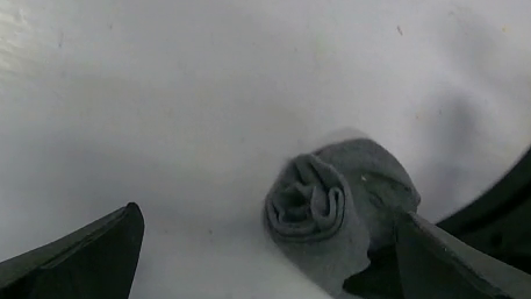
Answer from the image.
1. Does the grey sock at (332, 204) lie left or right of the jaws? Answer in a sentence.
Relative to the end effector, the grey sock at (332, 204) falls on the right.
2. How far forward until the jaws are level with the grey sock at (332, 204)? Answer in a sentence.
The forward distance from the fingertips along the gripper's pointing direction to the grey sock at (332, 204) is 4.5 cm.
